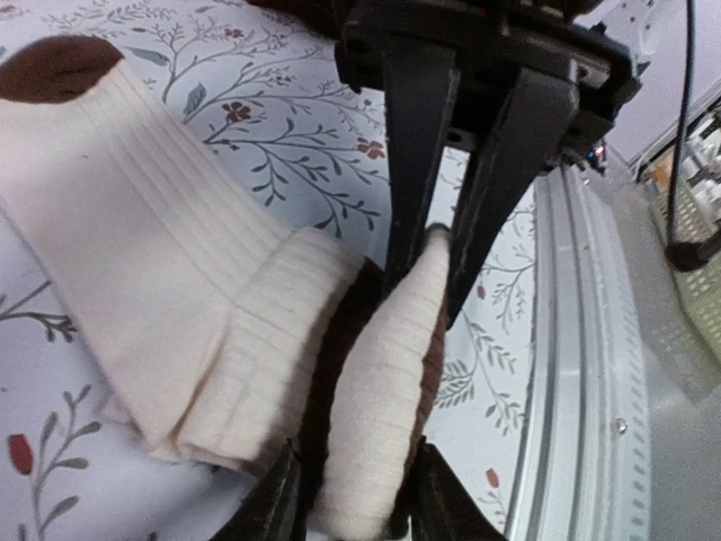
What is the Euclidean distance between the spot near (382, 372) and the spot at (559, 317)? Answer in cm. About 16.3 cm
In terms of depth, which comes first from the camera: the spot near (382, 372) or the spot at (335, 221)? The spot near (382, 372)
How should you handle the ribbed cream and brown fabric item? Grip the soft fabric firmly enough that it doesn't slip, and move it slowly to avoid stretching it.
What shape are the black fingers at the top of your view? Long, straight and narrow
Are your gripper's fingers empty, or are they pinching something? Pinching fabric
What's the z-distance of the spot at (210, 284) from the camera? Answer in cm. About 11.1 cm
